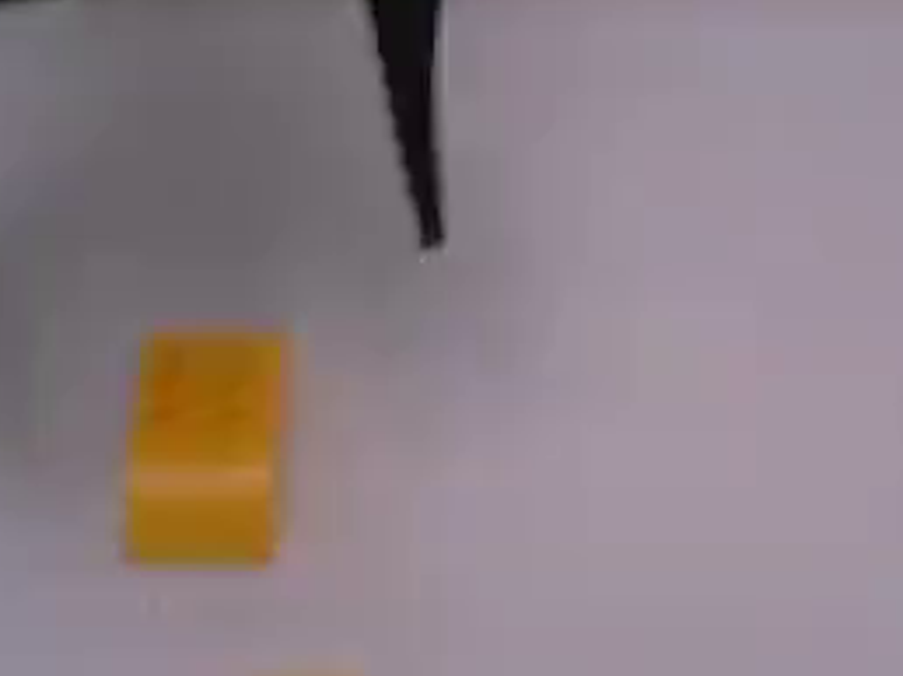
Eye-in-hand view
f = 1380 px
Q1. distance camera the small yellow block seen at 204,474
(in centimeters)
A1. Relative to the camera, the small yellow block seen at 204,474 sits at a depth of 29.4 centimeters.

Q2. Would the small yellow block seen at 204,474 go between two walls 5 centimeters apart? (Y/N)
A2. Y

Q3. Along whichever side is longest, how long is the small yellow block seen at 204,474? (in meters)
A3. The length of the small yellow block seen at 204,474 is about 0.053 meters.

